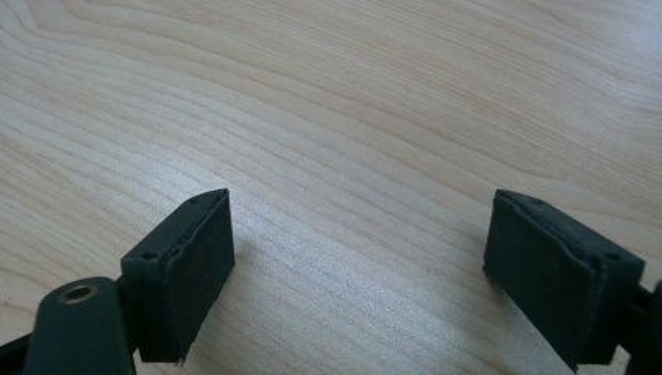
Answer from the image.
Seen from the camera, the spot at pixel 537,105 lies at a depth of 0.133 metres.
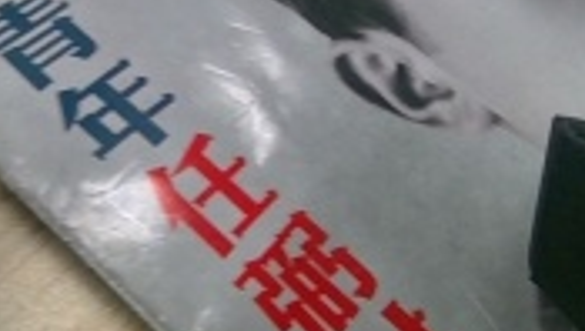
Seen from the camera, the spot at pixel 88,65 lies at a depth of 0.118 metres.
